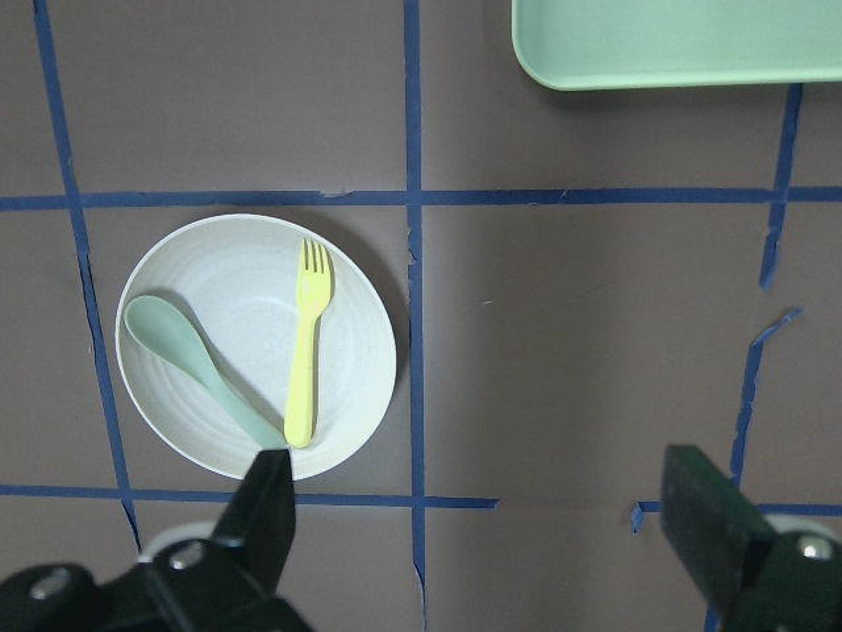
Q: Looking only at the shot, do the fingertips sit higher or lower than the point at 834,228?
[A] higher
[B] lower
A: [B] lower
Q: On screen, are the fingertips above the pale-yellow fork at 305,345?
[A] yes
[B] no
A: [B] no
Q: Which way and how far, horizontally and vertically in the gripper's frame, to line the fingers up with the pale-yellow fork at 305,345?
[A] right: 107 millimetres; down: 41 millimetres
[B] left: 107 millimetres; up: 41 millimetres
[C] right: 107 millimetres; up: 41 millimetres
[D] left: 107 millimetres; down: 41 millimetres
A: [D] left: 107 millimetres; down: 41 millimetres
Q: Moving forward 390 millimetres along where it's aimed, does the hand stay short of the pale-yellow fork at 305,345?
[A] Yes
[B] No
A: [B] No
